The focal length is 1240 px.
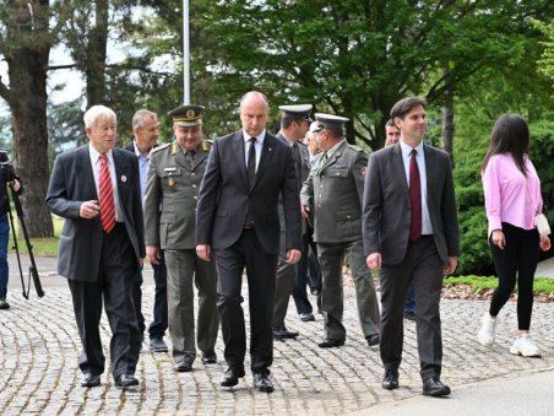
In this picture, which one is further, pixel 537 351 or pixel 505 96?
pixel 505 96

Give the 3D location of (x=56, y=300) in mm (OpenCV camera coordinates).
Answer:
(-2639, 1103, 14816)

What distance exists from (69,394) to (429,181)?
277 centimetres

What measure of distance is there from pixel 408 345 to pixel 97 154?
3435 millimetres

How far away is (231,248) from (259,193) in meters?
0.42

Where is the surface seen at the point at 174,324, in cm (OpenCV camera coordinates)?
(-78, 89, 945)

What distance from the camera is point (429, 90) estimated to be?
118 feet

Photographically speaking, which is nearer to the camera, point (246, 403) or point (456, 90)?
point (246, 403)

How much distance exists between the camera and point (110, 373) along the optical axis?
29.6 feet

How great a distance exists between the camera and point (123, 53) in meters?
33.1

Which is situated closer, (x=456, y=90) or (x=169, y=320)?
(x=169, y=320)

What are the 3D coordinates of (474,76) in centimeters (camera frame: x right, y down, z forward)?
(560, -371, 3508)

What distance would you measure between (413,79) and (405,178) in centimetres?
2499

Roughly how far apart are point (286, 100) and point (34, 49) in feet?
25.4

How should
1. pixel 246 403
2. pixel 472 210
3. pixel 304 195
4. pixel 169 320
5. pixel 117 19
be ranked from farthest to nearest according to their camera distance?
1. pixel 117 19
2. pixel 472 210
3. pixel 304 195
4. pixel 169 320
5. pixel 246 403

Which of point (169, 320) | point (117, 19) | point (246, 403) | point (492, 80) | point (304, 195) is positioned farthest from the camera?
point (492, 80)

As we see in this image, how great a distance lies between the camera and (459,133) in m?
45.7

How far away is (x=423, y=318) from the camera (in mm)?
8147

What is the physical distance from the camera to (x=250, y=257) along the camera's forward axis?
8.38 metres

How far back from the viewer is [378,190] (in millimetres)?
8354

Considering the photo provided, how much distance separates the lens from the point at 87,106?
3265 cm

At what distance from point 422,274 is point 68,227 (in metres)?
2.45

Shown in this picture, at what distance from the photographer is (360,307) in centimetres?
1056
